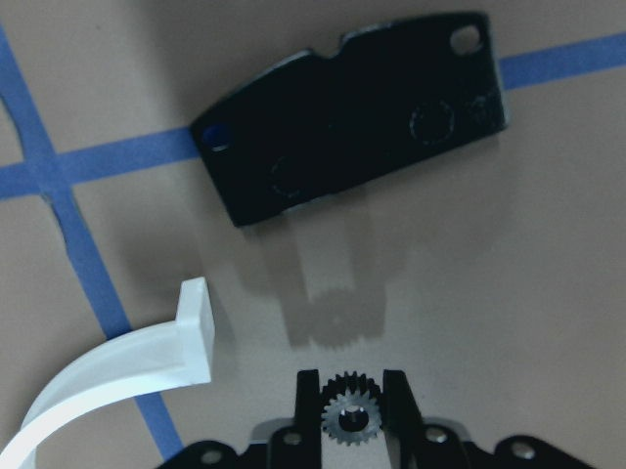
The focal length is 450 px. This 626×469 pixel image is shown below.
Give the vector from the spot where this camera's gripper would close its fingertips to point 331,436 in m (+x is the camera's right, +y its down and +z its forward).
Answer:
(-0.007, 0.011, -0.004)

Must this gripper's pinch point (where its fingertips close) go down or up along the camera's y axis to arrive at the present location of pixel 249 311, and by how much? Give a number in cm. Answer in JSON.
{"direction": "up", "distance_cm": 3.1}

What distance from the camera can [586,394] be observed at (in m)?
0.196

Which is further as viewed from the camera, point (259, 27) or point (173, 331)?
point (173, 331)

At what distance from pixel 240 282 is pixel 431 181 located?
0.074 m

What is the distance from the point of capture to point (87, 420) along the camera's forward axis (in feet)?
0.568

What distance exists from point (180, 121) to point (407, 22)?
0.230 ft

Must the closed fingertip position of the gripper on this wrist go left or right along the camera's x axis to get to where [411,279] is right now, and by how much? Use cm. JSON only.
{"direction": "right", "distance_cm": 2.2}

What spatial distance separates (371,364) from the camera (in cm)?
17.8

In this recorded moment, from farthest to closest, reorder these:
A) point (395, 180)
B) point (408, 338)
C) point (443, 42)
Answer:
point (408, 338)
point (395, 180)
point (443, 42)

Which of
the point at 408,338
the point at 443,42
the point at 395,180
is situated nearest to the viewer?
the point at 443,42

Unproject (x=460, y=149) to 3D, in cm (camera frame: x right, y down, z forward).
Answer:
(4.7, -2.8, 14.7)

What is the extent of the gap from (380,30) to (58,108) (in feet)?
0.306

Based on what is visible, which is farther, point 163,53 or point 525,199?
point 525,199

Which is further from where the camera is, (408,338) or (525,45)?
(408,338)

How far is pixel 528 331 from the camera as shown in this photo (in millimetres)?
180

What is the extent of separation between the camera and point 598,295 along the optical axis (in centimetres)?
17.6

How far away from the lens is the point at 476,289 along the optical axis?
0.555 feet

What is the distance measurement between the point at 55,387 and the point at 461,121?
0.159 metres

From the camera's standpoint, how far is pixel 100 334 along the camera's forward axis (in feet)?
0.522

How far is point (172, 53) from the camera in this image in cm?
12.7

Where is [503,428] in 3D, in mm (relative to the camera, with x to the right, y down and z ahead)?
(82, 85, 199)

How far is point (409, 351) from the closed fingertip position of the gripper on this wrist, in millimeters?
32

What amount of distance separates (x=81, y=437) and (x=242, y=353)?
0.073 meters

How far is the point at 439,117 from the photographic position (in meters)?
0.132

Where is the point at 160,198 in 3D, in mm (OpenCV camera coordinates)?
(-49, -12, 143)

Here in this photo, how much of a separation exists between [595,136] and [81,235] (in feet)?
0.561
